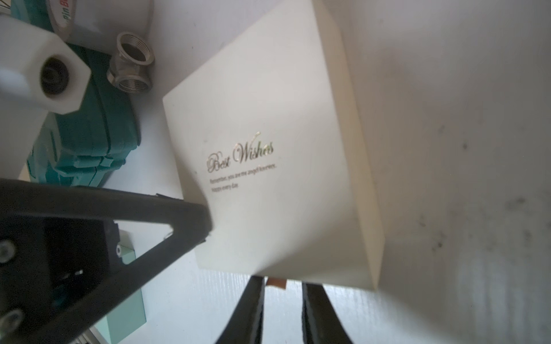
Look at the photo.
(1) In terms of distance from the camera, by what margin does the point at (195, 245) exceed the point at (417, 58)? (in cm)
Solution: 2.6 cm
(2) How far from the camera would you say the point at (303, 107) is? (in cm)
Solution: 6.6 cm
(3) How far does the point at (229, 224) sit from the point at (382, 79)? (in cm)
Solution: 8.4 cm
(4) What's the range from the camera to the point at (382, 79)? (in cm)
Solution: 7.6 cm
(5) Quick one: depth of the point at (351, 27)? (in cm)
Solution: 7.9 cm
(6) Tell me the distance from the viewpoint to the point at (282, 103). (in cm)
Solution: 7.0 cm
